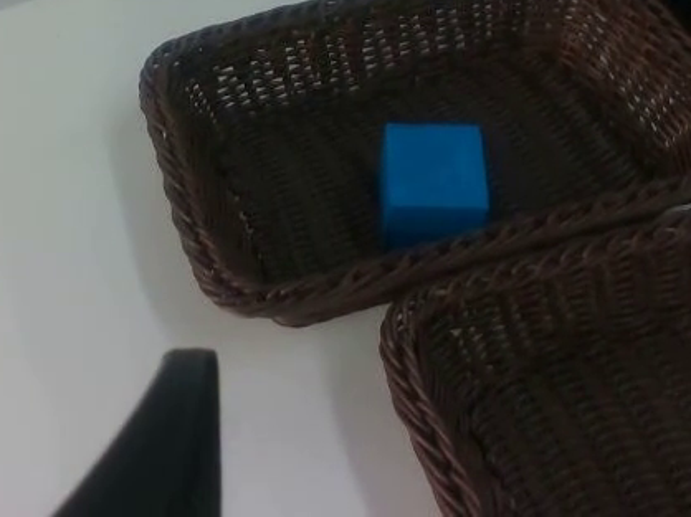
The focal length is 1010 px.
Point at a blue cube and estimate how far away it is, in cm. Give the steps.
Pixel: (433, 174)
Endpoints: (381, 186), (486, 186)
Span in pixels = 486 - 381 = 105 px
True span ≈ 5.2 cm
Distance from the camera = focal length · true span / span in pixels = 1010 · 5.2 / 105 = 50.0 cm
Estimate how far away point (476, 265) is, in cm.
47.8
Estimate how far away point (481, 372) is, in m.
0.490
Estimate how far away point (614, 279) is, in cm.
48.3
